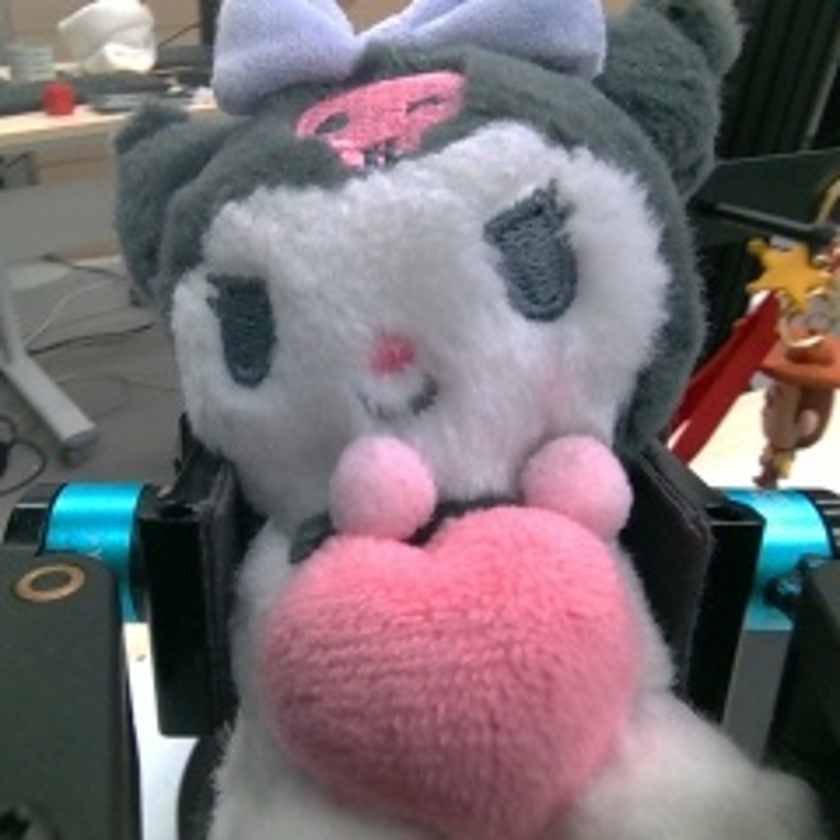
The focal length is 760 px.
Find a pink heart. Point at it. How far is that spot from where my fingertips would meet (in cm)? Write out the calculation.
Where the fingertips would meet: pixel (408, 469), depth ≈ 11.4 cm
Pink heart: pixel (453, 652), depth ≈ 5.9 cm
Forward = object depth − fingertip depth = 5.9 − 11.4 = -5.5 cm
Right of the fingertips ≈ -0.1 cm
Down from the fingertips ≈ 1.1 cm
Total distance = √(forward² + right² + down²) = √((-5.5)² + (-0.1)² + 1.1²) = 5.6 cm
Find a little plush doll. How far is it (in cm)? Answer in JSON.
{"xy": [407, 246], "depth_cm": 7.4}
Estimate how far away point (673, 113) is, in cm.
8.7
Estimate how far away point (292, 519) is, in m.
0.08
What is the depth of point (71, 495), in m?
0.09
